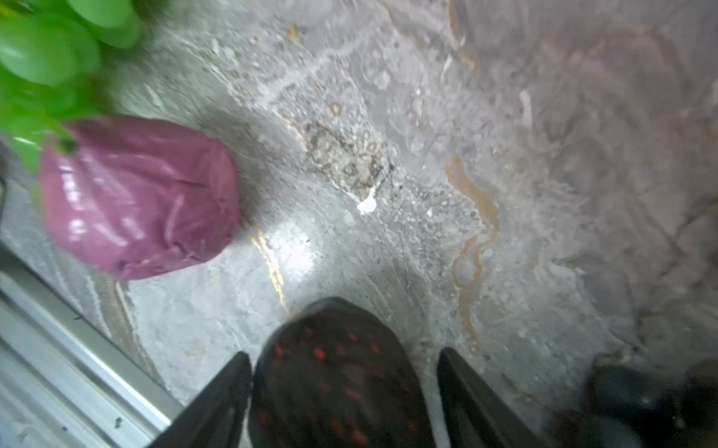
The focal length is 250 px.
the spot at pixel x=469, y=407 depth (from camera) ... 71mm
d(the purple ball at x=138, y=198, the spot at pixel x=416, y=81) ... 99mm
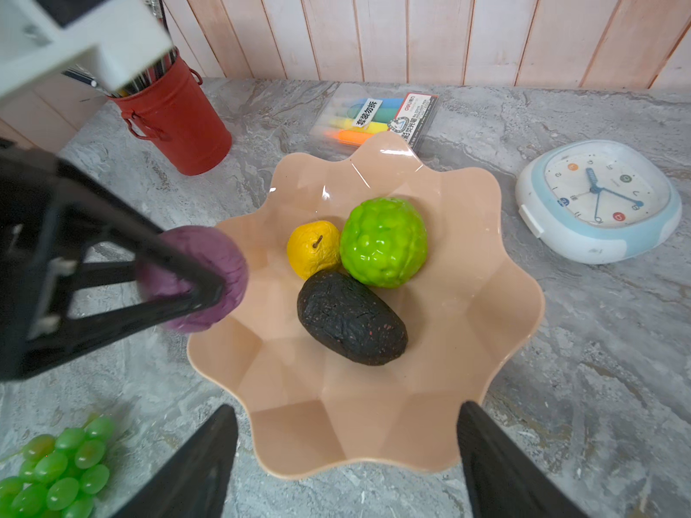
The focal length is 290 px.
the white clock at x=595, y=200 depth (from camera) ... 234mm
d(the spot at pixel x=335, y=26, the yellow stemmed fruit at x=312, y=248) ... 336mm
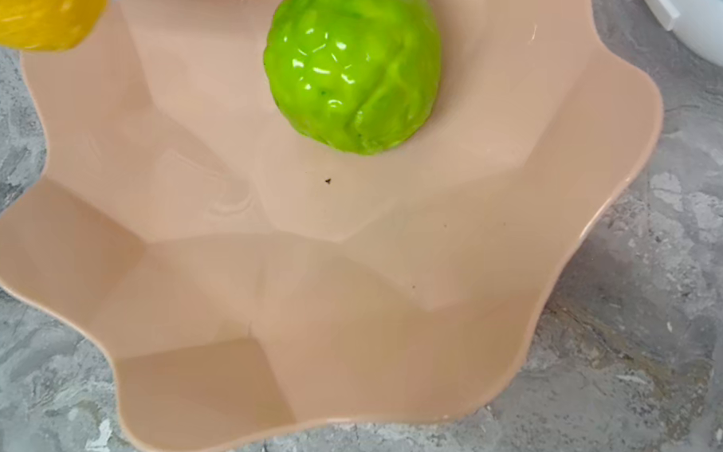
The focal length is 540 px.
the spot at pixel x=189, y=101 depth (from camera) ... 267mm
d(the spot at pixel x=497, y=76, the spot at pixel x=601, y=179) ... 77mm
